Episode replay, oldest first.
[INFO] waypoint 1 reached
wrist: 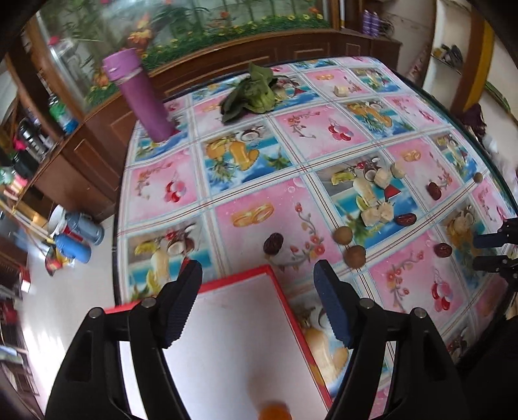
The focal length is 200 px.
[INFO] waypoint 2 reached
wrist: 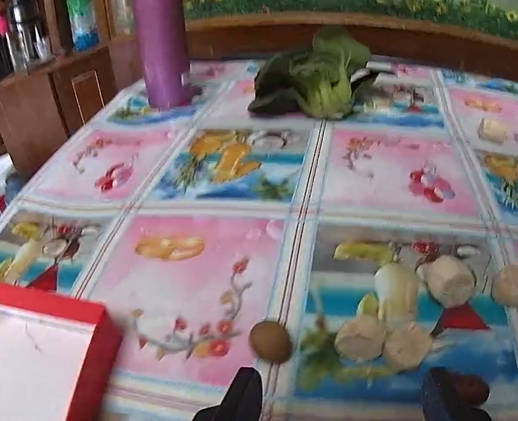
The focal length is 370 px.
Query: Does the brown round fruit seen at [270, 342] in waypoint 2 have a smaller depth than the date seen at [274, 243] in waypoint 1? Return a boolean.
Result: true
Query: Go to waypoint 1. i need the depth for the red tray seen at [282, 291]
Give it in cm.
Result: 18.9 centimeters
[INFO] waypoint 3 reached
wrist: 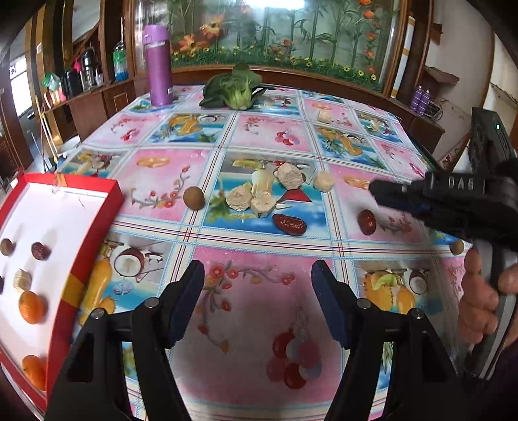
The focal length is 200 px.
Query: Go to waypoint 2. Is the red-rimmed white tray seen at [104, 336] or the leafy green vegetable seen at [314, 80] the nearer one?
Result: the red-rimmed white tray
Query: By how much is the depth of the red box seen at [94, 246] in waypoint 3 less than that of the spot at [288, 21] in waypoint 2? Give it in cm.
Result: 96.9 centimeters
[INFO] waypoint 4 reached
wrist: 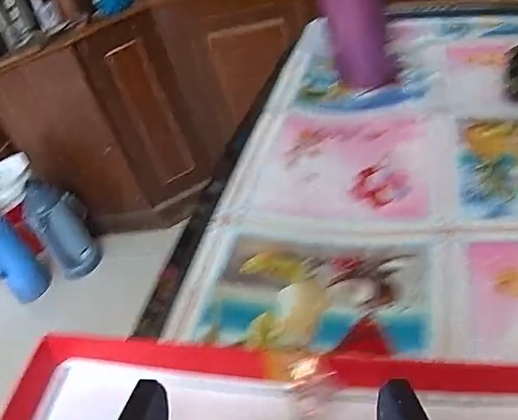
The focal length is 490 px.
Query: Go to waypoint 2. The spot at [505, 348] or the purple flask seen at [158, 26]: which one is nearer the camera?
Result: the spot at [505, 348]
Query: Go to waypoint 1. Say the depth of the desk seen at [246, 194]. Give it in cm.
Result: 26.7 centimeters
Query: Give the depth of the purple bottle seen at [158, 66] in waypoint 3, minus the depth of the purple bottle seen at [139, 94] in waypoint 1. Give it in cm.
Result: 6.1 centimeters
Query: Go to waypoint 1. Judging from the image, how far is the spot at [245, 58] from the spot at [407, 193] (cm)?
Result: 116.8 centimeters
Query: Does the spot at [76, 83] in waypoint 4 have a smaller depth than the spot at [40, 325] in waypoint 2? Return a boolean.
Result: false
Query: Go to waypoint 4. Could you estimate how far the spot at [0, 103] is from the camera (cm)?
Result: 141.2 centimeters
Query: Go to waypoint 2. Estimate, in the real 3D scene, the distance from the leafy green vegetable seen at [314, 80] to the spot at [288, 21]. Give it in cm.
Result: 90.0 centimeters
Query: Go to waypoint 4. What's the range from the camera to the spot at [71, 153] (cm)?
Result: 150.8 centimeters
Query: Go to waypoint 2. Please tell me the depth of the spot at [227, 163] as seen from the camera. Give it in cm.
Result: 33.4 centimeters
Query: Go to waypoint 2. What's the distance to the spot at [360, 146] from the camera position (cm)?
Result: 34.0 centimeters
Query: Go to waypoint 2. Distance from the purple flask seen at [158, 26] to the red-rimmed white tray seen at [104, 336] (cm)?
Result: 37.3 centimeters
